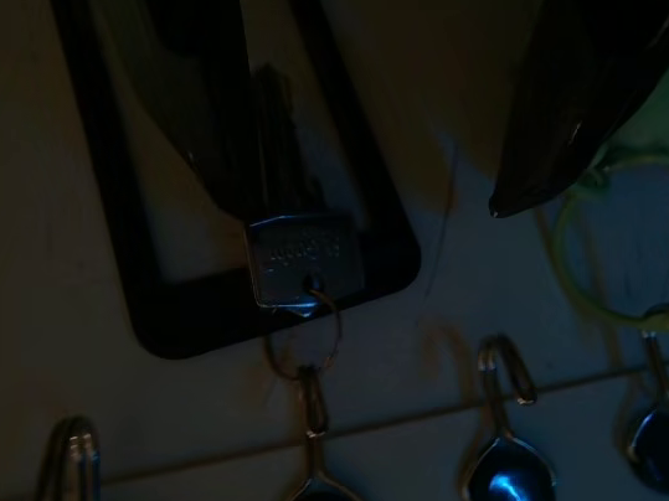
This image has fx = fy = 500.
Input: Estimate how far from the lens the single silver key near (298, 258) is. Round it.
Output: 0.10 m
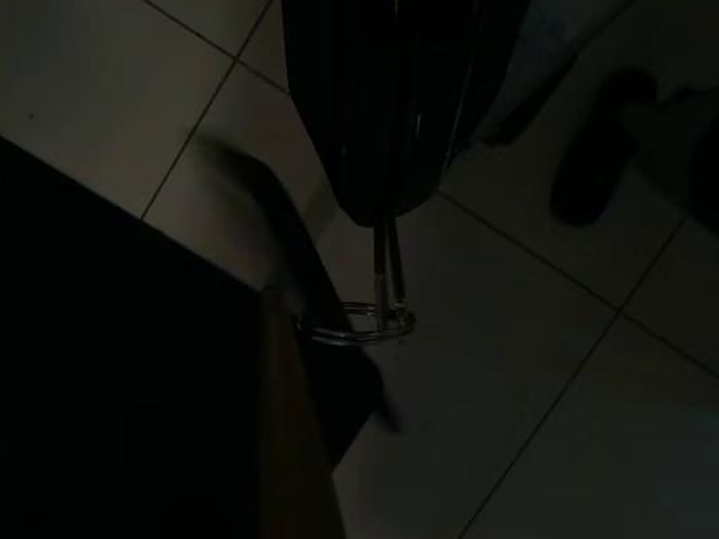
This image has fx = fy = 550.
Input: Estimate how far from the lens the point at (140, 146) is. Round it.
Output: 0.64 m
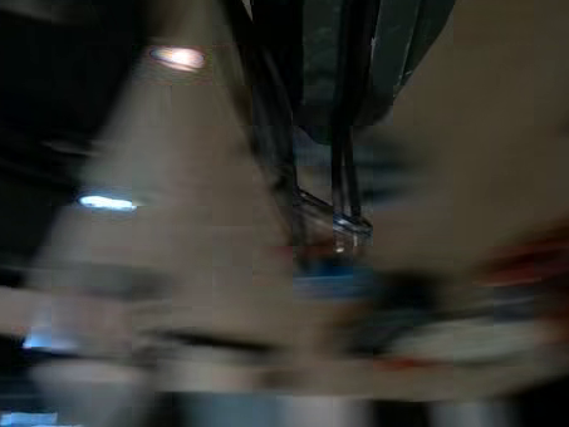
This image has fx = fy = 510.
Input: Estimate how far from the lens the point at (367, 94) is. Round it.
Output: 0.08 m
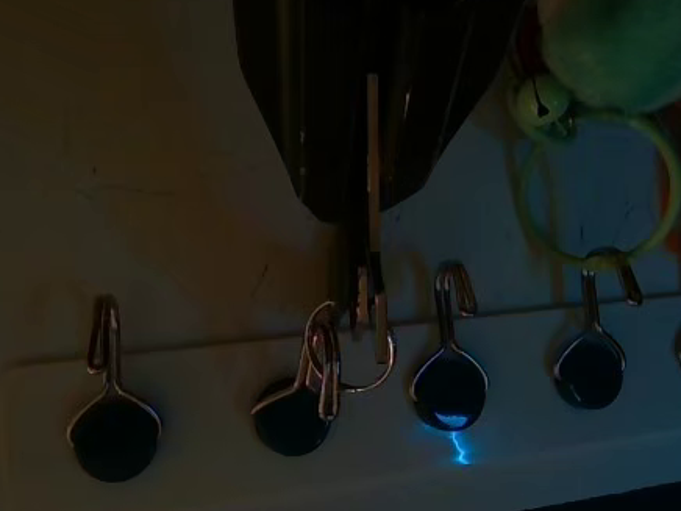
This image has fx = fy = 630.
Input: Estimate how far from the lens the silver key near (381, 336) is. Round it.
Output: 0.13 m
